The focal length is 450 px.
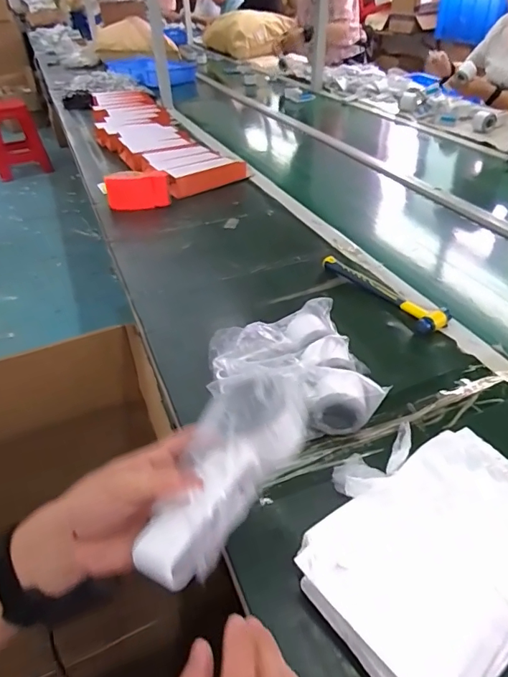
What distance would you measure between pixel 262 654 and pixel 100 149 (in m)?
1.48

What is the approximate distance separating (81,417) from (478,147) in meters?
1.33

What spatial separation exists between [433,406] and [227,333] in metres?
0.27

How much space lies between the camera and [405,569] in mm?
362

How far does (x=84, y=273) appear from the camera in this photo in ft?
7.58

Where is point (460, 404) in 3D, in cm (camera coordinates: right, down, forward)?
(24.7, 7.9, 54.2)

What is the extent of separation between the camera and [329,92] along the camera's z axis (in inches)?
77.00

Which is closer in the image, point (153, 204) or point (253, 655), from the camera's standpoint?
point (253, 655)

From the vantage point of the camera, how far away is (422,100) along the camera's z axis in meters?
1.66

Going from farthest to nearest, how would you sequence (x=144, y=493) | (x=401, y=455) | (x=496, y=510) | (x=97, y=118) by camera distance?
(x=97, y=118)
(x=401, y=455)
(x=496, y=510)
(x=144, y=493)

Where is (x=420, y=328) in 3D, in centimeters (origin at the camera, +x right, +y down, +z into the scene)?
(24.4, -1.5, 66.2)

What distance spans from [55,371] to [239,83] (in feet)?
6.49

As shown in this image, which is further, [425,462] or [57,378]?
[57,378]

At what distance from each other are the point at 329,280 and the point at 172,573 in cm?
59.3

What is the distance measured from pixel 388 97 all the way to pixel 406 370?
63.56 inches

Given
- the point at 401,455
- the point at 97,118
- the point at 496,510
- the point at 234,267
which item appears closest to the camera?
the point at 496,510

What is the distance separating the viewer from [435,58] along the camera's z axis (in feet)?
5.57

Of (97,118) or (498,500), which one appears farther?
(97,118)

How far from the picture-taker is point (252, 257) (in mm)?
861

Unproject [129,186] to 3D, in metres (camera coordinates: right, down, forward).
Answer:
(-0.282, -0.345, 1.027)

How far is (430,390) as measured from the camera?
22.61 inches

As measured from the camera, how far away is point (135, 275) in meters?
0.81

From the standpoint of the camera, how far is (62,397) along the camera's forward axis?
0.89 m
